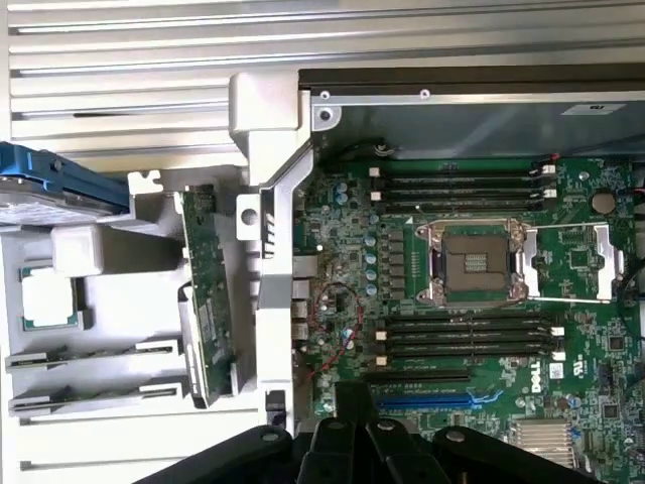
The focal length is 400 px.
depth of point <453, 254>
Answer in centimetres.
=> The depth is 34.6 cm.
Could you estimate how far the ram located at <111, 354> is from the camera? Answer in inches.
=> About 13.4 in from the camera.
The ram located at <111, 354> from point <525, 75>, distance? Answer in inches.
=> Roughly 14.4 in.
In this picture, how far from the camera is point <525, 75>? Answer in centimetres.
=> Roughly 20.0 cm from the viewpoint.
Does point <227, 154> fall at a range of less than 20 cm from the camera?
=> Nope
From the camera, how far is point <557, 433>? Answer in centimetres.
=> Close to 33.5 cm.
